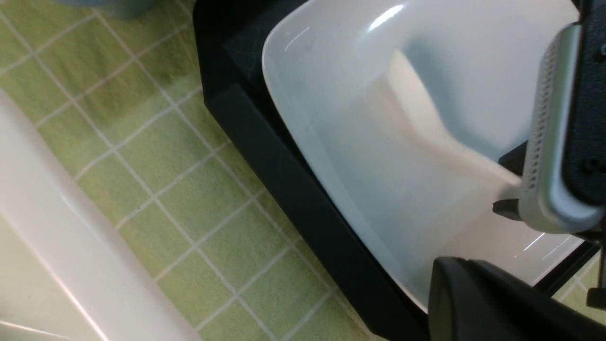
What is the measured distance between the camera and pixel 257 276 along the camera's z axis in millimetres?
273

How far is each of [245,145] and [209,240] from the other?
6.5cm

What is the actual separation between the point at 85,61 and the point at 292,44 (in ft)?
0.435

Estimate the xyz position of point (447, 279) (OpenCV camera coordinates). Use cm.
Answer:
(3.3, 2.4, 10.0)

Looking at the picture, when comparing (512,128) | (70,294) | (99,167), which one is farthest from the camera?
(512,128)

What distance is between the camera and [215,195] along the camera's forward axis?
0.904 ft

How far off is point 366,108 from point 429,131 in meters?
0.048

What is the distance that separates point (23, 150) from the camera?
130 millimetres

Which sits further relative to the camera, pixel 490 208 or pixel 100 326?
pixel 490 208

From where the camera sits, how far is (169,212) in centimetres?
26.9

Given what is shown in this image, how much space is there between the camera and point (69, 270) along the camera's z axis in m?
0.127

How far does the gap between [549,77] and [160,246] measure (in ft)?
0.734

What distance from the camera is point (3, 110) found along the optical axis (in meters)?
0.132

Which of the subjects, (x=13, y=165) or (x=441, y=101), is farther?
(x=441, y=101)

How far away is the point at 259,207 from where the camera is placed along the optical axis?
280 mm

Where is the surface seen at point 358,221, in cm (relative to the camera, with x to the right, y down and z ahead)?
(3.4, 2.9, 27.3)

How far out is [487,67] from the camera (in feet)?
1.039
